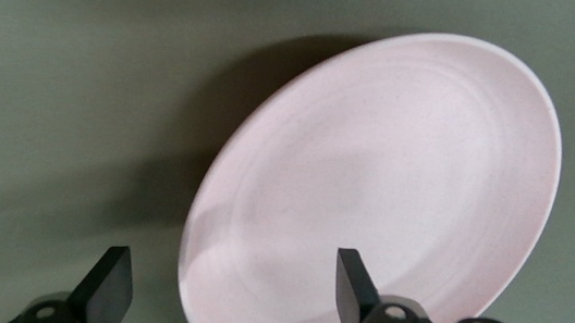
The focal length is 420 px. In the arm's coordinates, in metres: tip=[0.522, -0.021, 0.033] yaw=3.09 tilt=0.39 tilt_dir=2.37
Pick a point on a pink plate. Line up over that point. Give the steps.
Pink plate: at (410, 152)
Going straight down, the gripper lands at: (218, 239)
Offset right in the image ≈ 0.103 m
Offset up in the image ≈ 0.024 m
Image right, in the arm's axes = (cos(yaw), sin(yaw)) = (cos(3.09), sin(3.09)) = (-0.999, 0.052)
Image up, in the arm's axes = (-sin(yaw), cos(yaw)) = (-0.052, -0.999)
Move = offset right · image right + offset up · image up = 0.103 · (-0.999, 0.052) + 0.024 · (-0.052, -0.999) = (-0.104, -0.019) m
Goal = tip + move = (0.522, -0.021) + (-0.104, -0.019) = (0.418, -0.040) m
Length of the move = √((-0.104)² + (-0.019)²) = 0.106 m
Lined up already (within 0.02 m)? 0.106 ≥ 0.02, so no
